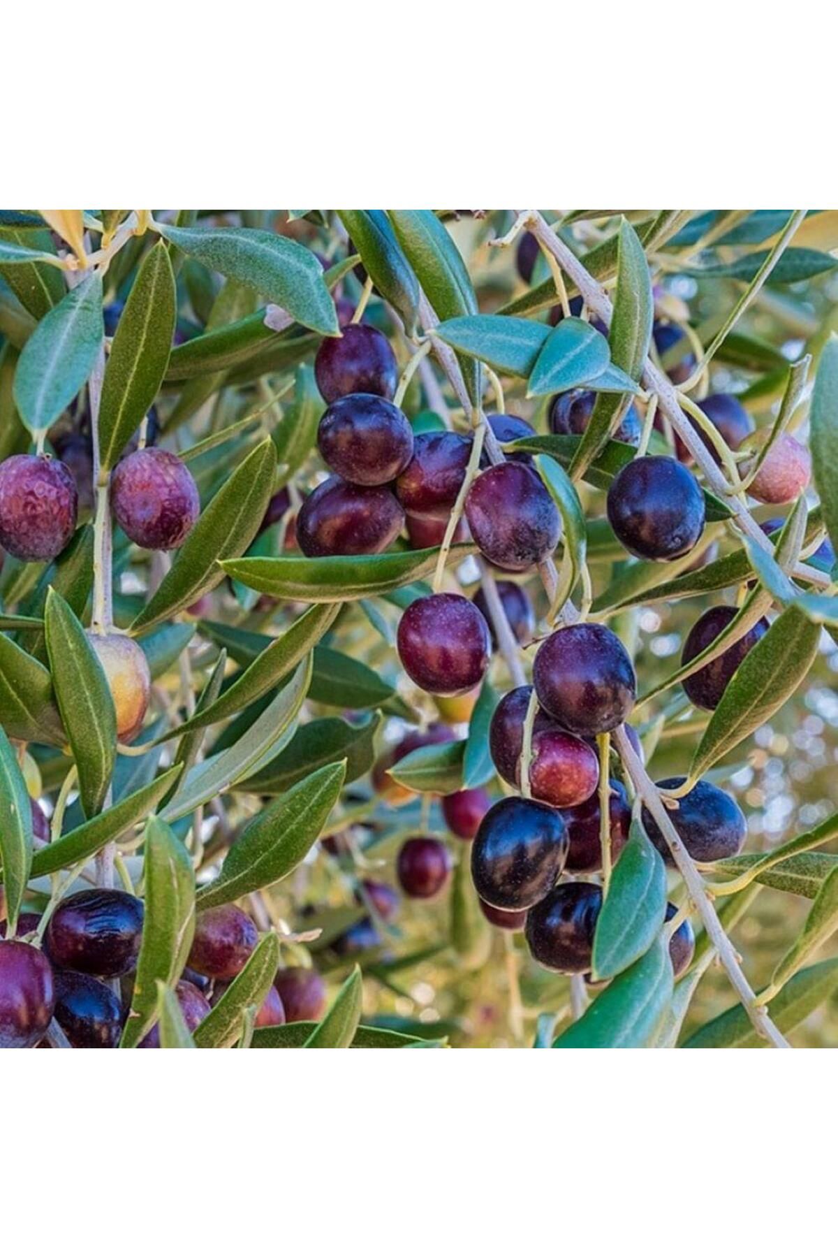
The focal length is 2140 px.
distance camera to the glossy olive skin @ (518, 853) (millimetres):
398
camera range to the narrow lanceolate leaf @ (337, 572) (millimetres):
401
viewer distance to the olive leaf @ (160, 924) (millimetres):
356
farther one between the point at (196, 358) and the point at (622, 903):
point at (196, 358)
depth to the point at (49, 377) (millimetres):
402
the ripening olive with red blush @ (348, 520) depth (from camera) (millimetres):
434
